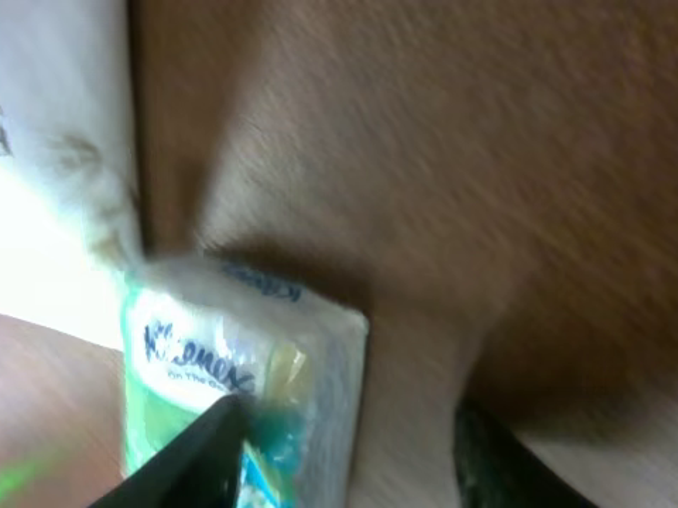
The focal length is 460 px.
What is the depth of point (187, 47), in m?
0.103
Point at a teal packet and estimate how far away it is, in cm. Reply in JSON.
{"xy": [230, 332], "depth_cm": 8.5}
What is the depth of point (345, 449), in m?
0.106
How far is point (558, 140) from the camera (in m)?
0.072
